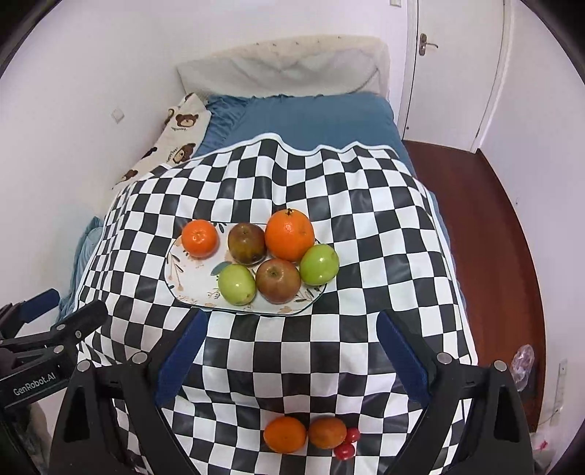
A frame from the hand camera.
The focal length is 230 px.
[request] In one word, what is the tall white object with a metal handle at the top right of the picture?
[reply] Door
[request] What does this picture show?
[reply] A gripper's black fingers are over a checkered cloth on a bed, with orange, green and brown fruit-like items on a white plate and a few more items nearer the gripper.
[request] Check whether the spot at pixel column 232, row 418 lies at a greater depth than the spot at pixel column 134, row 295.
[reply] no
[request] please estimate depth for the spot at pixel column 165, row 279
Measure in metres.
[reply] Its depth is about 0.323 metres.
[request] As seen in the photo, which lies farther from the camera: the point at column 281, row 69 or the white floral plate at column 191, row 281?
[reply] I think the point at column 281, row 69.
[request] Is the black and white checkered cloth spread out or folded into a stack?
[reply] The checkered cloth is spread out.
